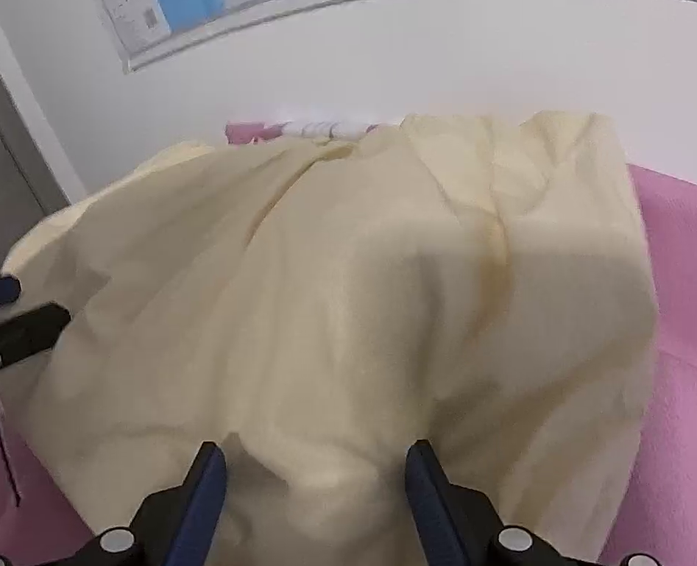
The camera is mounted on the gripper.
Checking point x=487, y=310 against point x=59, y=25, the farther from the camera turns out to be point x=59, y=25.
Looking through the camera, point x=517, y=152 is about 16.9 centimetres away.
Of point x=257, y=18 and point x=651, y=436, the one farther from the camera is point x=257, y=18.
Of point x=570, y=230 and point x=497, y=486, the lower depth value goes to point x=497, y=486.
